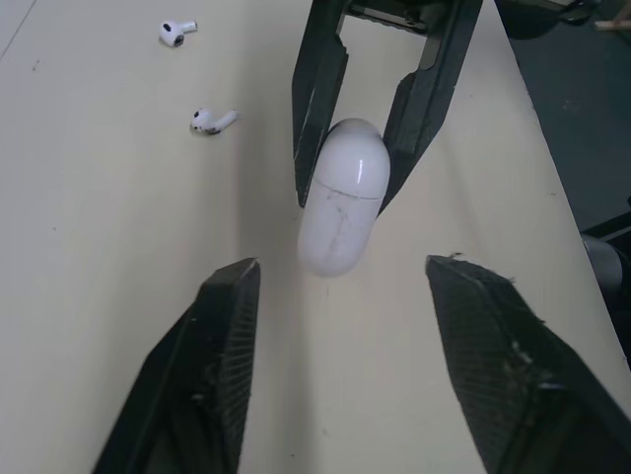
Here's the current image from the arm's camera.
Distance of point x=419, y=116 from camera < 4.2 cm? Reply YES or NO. NO
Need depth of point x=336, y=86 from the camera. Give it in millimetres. Its depth is about 105 mm.
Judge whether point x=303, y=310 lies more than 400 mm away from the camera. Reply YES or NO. NO
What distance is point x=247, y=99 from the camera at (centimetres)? 26.4 cm or so.
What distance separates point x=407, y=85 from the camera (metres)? Looks like 0.106 m.
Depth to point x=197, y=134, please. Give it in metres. 0.245 m.
